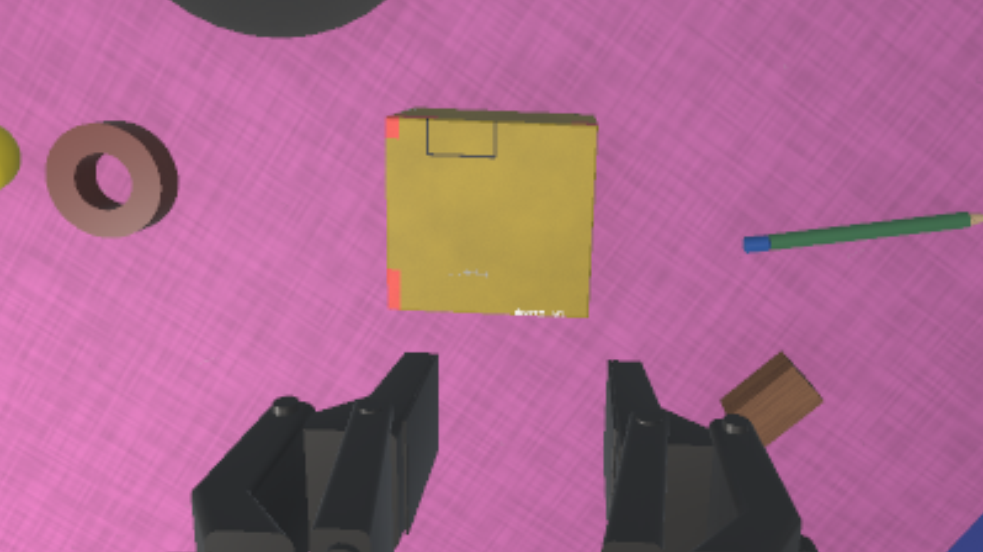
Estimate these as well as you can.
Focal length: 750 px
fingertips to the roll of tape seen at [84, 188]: Left by 27 centimeters; up by 0 centimeters; forward by 26 centimeters.
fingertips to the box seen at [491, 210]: Left by 3 centimeters; up by 0 centimeters; forward by 20 centimeters.
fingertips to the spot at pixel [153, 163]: Left by 22 centimeters; up by 2 centimeters; forward by 25 centimeters.
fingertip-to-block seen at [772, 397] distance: 30 centimeters.
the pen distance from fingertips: 31 centimeters.
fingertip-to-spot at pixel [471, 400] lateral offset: Left by 5 centimeters.
